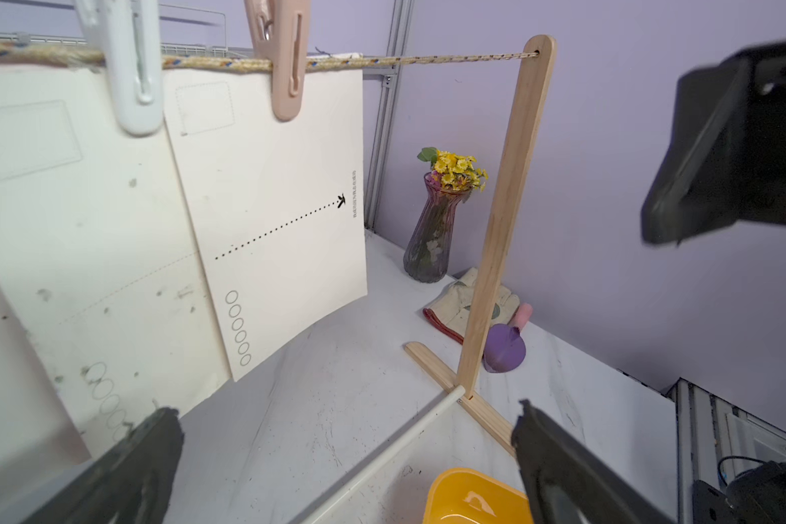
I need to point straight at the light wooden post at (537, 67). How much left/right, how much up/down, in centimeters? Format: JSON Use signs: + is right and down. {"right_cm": 17.6, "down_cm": -7.7}
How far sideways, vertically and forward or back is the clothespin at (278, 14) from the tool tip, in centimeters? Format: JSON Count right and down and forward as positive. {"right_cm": -2.9, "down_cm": -10.0, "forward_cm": 9.0}
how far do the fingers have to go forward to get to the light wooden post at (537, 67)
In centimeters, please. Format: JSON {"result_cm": 29.4}
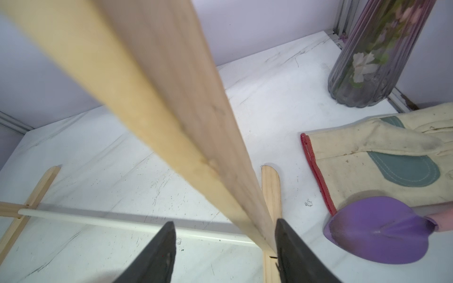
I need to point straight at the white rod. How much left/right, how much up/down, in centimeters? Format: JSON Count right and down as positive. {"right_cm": 1.7, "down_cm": 15.6}
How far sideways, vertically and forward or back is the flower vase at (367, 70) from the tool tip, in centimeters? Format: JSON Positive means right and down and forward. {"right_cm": 22.6, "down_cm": -6.6, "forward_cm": 20.8}
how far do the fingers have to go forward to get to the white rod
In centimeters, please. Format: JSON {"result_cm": 9.4}
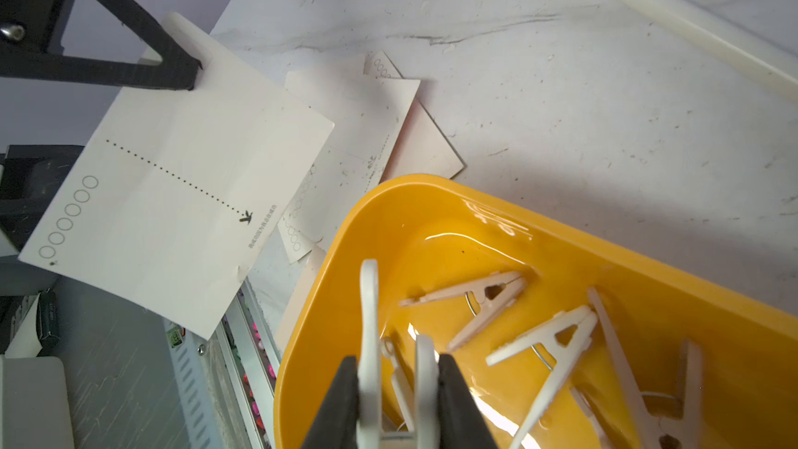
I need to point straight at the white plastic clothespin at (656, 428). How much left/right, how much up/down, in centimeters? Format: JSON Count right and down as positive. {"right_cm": 10.8, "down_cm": 5.1}
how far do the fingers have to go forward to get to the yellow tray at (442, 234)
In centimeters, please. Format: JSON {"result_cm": 11.2}
